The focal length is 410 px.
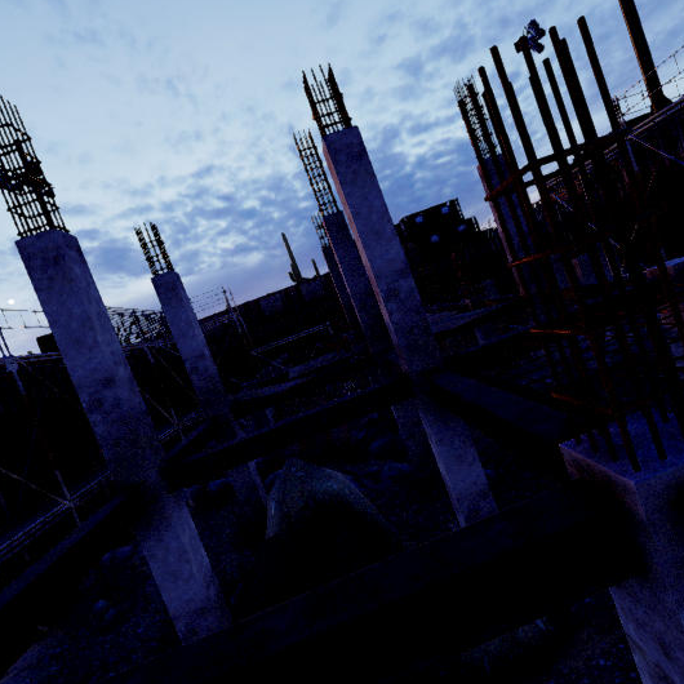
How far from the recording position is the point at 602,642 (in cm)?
577

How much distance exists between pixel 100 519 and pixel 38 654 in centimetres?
670

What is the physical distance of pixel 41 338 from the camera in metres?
23.4

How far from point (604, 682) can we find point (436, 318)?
11390mm

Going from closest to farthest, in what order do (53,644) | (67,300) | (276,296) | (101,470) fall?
(67,300)
(53,644)
(101,470)
(276,296)

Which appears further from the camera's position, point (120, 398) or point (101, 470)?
point (101, 470)

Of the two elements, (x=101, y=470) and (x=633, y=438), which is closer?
(x=633, y=438)

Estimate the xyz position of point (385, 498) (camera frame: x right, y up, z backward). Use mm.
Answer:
(1284, -4535, -12030)

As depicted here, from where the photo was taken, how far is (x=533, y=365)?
17.6 m

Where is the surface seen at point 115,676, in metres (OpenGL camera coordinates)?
(-1.16, -1.73, -2.21)

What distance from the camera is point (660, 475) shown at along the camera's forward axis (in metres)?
1.86

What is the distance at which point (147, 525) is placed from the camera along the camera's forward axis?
676 centimetres

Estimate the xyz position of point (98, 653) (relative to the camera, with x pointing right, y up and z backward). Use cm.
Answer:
(-488, -628, -865)

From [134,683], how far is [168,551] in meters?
5.27

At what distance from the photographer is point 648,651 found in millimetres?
2320

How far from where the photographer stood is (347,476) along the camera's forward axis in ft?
46.3

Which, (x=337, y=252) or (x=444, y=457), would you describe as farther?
(x=337, y=252)

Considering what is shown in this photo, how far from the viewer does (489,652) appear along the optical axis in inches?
246

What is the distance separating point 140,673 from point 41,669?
9.37m

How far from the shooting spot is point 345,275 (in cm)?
1170

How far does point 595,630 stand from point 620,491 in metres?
6.03

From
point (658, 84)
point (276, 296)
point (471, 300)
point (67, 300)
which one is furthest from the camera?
point (276, 296)

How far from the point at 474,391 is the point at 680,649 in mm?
2852
